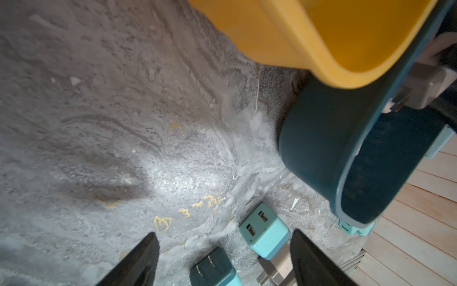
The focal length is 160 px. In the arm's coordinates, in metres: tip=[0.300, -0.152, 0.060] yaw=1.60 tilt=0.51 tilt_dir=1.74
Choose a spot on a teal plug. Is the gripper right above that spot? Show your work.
Teal plug: at (265, 232)
Spot straight below the gripper: (198, 192)
Offset right in the image ≈ 0.056 m
Offset up in the image ≈ -0.050 m
Image right, in the arm's axes = (cos(yaw), sin(yaw)) = (cos(1.60), sin(1.60)) = (-0.029, 1.000)
Image up, in the arm's axes = (-sin(yaw), cos(yaw)) = (-1.000, -0.029)
Move = offset right × image right + offset up × image up = 0.056 × (-0.029, 1.000) + (-0.050) × (-1.000, -0.029) = (0.048, 0.057) m
Goal = tip + move = (0.300, -0.152) + (0.048, 0.057) = (0.348, -0.095) m
Distance to move = √(0.048² + 0.057²) = 0.075 m
Lined up (within 0.02 m)? 0.075 ≥ 0.02, so no
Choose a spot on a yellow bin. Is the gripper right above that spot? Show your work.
Yellow bin: at (343, 27)
Spot straight below the gripper: (198, 192)
Offset right in the image ≈ 0.083 m
Offset up in the image ≈ 0.107 m
Image right, in the arm's axes = (cos(yaw), sin(yaw)) = (cos(1.60), sin(1.60)) = (-0.029, 1.000)
Image up, in the arm's axes = (-sin(yaw), cos(yaw)) = (-1.000, -0.029)
Move = offset right × image right + offset up × image up = 0.083 × (-0.029, 1.000) + 0.107 × (-1.000, -0.029) = (-0.109, 0.080) m
Goal = tip + move = (0.300, -0.152) + (-0.109, 0.080) = (0.191, -0.072) m
Distance to move = √((-0.109)² + 0.080²) = 0.135 m
Lined up (within 0.02 m)? 0.135 ≥ 0.02, so no
